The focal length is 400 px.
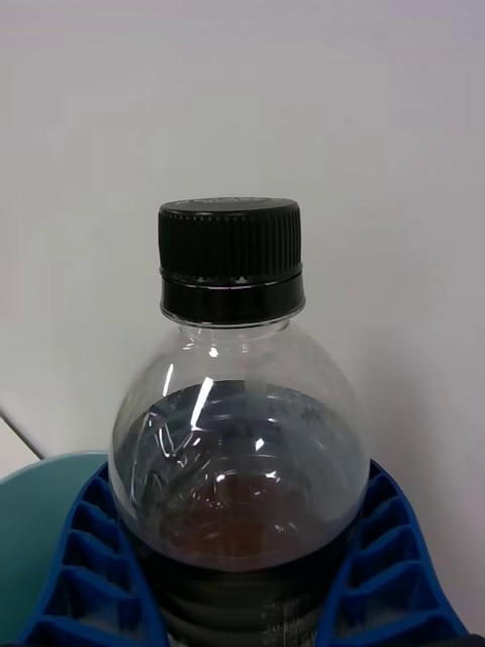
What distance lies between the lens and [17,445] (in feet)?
2.24

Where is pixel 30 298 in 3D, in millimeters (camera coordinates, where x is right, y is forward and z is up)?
(-234, 446, 31)

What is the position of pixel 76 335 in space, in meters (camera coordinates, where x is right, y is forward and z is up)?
(-0.170, 0.415, -0.009)

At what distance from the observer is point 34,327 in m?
0.47

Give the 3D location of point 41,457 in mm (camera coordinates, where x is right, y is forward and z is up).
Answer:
(-329, 660, -219)

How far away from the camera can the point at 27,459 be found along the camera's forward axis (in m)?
0.65

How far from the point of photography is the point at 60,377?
18.82 inches

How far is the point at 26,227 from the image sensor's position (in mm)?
385

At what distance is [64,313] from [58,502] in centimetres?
18.4

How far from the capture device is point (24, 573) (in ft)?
1.10

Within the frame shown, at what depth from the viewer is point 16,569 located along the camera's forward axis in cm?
32.8

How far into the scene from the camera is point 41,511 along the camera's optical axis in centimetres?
33.1

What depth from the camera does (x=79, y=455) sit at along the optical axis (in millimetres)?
334
